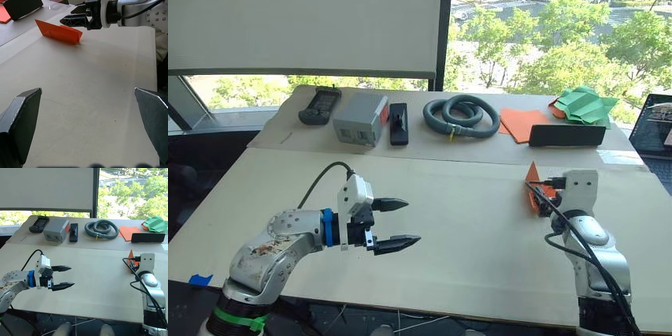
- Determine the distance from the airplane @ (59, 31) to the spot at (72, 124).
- Somewhere around 27.0 centimetres.
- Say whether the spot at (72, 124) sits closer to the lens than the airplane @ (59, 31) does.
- Yes
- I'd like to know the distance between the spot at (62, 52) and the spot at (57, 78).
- It's about 10.2 centimetres.
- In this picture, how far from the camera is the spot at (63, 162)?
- The camera is 17.8 centimetres from the spot at (63, 162).
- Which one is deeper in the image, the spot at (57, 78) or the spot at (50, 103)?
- The spot at (57, 78) sits farther back.
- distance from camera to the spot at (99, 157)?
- I'd estimate 18.8 centimetres.
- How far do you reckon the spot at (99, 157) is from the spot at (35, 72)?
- It comes to 21.2 centimetres.
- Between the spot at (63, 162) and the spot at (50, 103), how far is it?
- It's about 10.4 centimetres.
